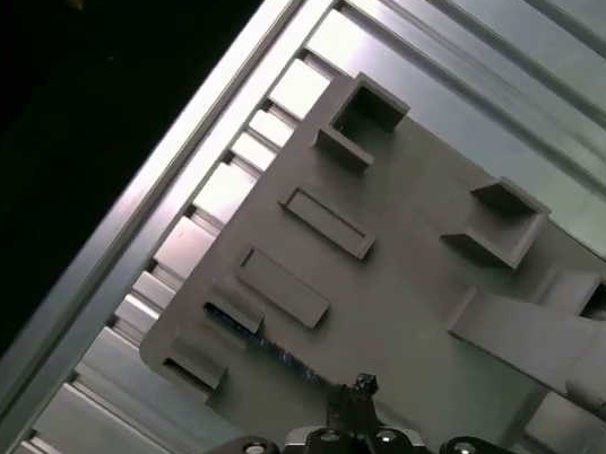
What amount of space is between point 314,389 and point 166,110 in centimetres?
92.2

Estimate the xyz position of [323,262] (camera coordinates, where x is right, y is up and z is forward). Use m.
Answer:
(0.012, -0.021, 0.264)

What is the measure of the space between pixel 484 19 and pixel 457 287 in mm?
171

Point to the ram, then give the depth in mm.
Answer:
(257,340), 244 mm

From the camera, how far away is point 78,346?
266 mm

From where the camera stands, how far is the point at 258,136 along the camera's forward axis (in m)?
0.274

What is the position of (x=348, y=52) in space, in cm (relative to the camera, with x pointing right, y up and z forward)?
(2.9, 10.9, 27.5)

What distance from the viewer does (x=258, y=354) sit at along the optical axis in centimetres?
26.3

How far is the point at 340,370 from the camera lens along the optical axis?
263 millimetres

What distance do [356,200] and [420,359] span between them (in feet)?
0.335

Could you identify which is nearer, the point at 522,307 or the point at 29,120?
the point at 522,307

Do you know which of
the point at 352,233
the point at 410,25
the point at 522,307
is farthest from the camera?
the point at 410,25

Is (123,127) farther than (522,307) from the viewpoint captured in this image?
Yes

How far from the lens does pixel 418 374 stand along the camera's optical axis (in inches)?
10.43

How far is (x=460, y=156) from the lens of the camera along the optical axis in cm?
26.9

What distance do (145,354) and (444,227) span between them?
191mm

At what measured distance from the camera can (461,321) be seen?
25.6 cm

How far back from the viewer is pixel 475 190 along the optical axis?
261mm
